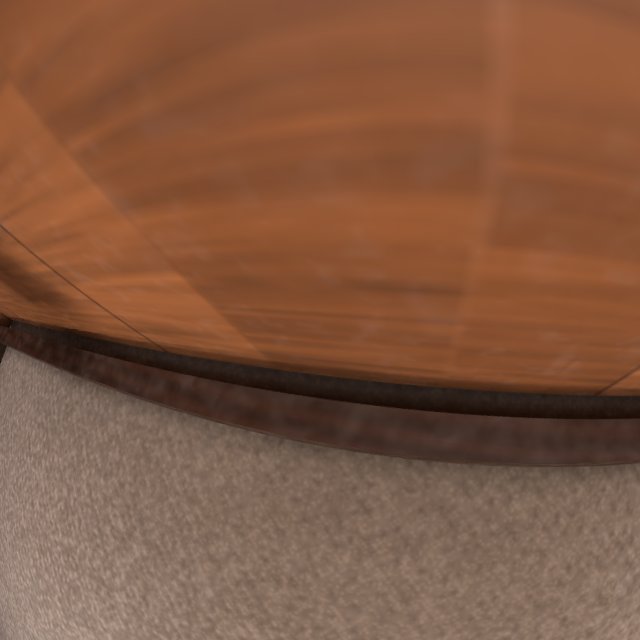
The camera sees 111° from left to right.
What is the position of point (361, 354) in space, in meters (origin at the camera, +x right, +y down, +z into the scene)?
(0.055, 0.046, 0.433)

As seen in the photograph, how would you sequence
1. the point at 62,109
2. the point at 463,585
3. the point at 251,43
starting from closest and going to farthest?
the point at 251,43, the point at 62,109, the point at 463,585

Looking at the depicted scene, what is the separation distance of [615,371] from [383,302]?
355 millimetres

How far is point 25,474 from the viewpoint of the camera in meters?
0.63

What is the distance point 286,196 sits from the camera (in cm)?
20.2

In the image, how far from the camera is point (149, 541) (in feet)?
1.58

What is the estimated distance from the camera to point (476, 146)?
0.14 meters

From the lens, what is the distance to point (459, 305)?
27.5 centimetres

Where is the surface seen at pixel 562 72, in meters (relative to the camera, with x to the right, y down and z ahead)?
(0.104, -0.106, 0.085)

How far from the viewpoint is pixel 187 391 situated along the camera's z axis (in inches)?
20.17

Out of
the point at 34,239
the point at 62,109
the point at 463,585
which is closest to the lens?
the point at 62,109

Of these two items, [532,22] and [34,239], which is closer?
[532,22]

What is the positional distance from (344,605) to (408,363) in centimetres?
39.2

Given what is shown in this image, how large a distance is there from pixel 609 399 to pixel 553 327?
321 millimetres

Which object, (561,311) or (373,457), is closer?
(561,311)

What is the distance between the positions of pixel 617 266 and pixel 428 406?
36.9cm

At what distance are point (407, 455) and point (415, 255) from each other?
0.930 feet

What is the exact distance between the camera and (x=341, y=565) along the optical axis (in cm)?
40.6

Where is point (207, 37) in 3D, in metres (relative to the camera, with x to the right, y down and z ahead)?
(-0.052, -0.131, 0.107)

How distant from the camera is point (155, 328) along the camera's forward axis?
534 millimetres

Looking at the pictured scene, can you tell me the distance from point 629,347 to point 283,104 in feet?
1.36

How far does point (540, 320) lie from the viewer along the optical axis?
263 mm

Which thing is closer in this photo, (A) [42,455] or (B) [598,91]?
(B) [598,91]
